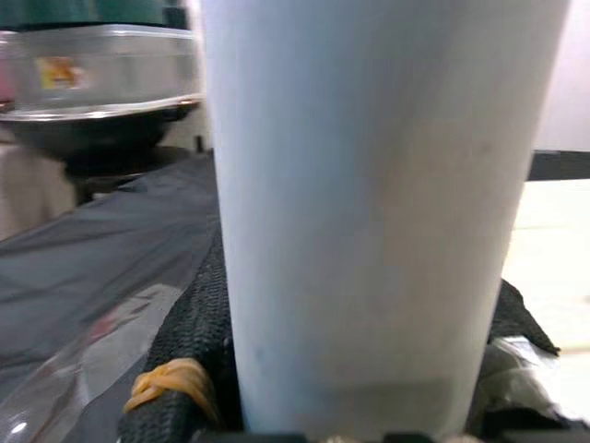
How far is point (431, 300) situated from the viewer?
58 millimetres

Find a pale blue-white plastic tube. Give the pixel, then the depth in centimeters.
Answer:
(370, 203), 5.2 centimeters

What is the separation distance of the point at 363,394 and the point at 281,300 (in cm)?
2.2

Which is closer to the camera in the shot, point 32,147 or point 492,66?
point 492,66

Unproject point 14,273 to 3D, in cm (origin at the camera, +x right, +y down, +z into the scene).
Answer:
(-27.0, 5.6, 35.3)

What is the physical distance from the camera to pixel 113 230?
1.431ft

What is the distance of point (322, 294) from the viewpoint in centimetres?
5.8

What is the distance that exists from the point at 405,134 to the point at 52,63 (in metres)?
0.863

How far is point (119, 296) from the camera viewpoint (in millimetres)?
318

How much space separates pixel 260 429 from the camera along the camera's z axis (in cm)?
6.7

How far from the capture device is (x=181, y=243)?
0.404 m

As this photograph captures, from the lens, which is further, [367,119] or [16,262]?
[16,262]

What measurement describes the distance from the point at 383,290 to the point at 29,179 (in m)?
1.027

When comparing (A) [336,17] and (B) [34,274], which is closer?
(A) [336,17]

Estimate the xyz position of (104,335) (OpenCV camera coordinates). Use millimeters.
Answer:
(-143, 89, 275)

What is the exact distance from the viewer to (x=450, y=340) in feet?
0.202

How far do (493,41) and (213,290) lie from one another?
0.194 ft

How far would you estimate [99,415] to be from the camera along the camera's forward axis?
21.5cm
